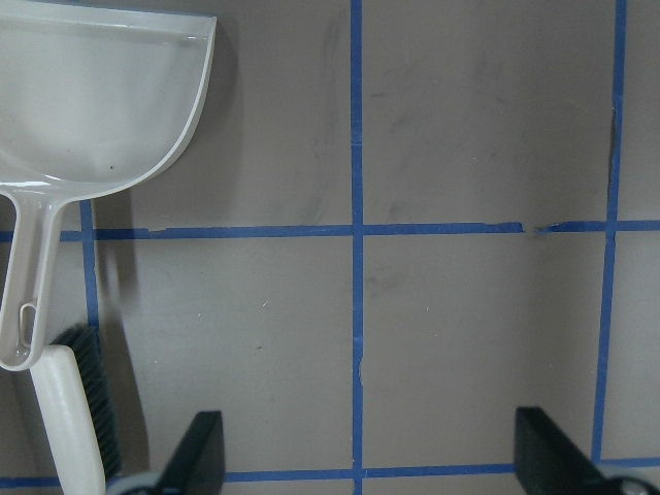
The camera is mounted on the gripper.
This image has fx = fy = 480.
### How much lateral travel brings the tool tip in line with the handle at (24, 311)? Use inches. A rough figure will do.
left: 10 in

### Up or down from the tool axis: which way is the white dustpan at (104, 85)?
up

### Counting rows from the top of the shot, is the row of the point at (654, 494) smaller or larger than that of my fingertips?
larger

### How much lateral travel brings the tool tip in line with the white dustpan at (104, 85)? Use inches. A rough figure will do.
left: 8 in

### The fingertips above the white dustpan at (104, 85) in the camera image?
no

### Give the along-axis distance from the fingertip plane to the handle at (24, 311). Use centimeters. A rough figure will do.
20 cm

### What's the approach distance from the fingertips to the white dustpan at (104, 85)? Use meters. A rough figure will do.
0.27 m

